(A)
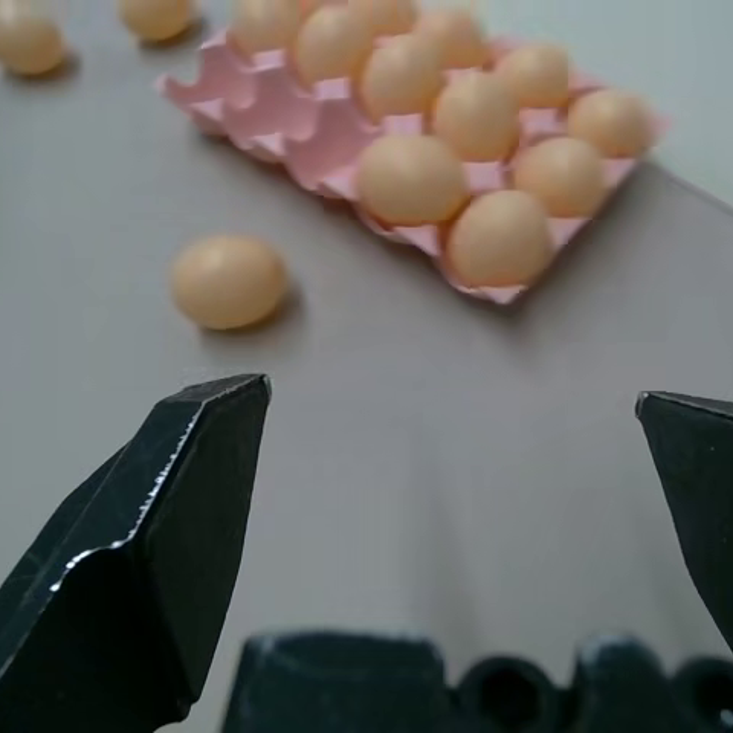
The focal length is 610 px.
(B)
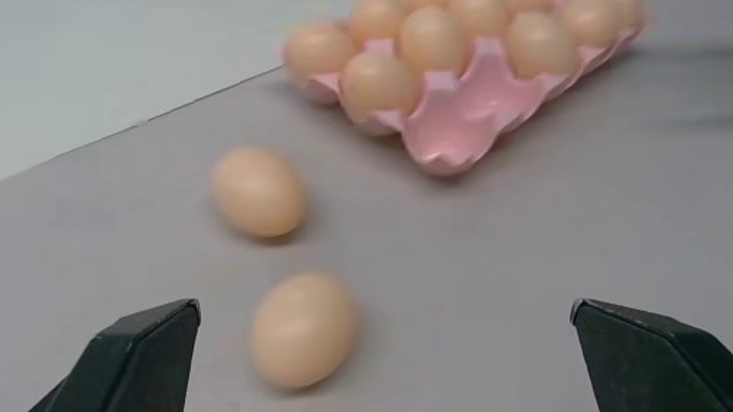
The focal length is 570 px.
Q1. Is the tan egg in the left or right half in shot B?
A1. Right

